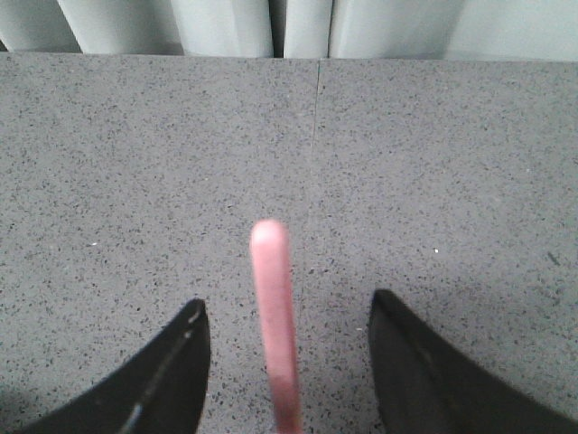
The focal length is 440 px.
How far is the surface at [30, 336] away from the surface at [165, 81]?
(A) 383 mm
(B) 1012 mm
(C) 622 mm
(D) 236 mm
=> D
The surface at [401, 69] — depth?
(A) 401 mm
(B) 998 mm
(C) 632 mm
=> A
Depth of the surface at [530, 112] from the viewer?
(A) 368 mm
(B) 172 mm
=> A
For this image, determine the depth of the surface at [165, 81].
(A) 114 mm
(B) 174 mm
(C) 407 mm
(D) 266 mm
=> C
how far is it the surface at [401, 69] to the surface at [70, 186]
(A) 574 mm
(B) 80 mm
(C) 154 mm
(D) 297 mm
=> D
